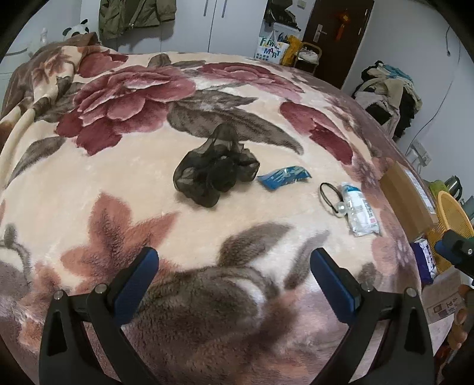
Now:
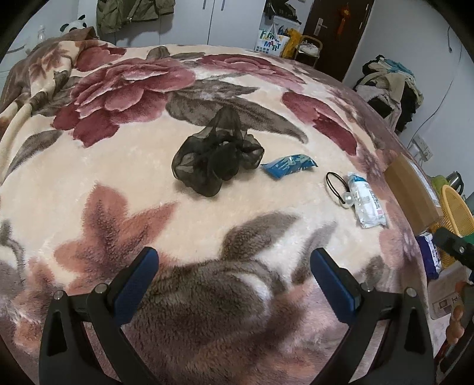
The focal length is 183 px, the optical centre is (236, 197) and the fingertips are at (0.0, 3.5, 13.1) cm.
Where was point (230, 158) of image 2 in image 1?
[227, 172]
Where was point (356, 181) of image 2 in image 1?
[349, 191]
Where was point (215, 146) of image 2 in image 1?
[213, 161]
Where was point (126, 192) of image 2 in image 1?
[129, 201]
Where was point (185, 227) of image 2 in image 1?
[185, 236]
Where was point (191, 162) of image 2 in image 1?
[191, 175]
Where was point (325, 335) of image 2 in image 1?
[317, 338]
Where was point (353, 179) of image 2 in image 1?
[347, 189]
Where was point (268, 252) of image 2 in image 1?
[262, 259]
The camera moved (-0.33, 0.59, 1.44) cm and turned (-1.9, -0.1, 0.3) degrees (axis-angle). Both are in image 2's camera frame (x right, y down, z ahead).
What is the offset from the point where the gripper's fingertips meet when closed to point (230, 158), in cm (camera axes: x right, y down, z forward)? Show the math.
In image 1: (227, 172)
Lens distortion: small
Without the rotation = (227, 172) rotated by (1.9, 0.1, -0.3) degrees = (227, 166)
Disparity in y = 166 - 158 = 8 px, too small to triangulate
Depth ≈ 19.8 cm
Right of the camera = (x - centre x) · depth / focal length = (230 - 236) · 19.8 / 183 = -0.6 cm
Down from the camera = (y - centre y) · depth / focal length = (158 - 197) · 19.8 / 183 = -4.2 cm
From the fingertips = (right, down, depth) - fingertips = (-0.6, -4.2, 19.8) - (0.0, 3.5, 13.1) = (-0.6, -7.7, 6.7) cm
Between the fingers? no
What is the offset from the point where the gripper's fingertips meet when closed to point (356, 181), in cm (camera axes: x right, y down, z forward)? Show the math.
In image 1: (349, 191)
Lens distortion: too large to triangulate
Depth ≈ 23.8 cm
Right of the camera ≈ 18.5 cm
Down from the camera ≈ -2.5 cm
From the fingertips = (right, down, depth) - fingertips = (18.5, -2.5, 23.8) - (0.0, 3.5, 13.1) = (18.5, -6.0, 10.7) cm
Between the fingers? no
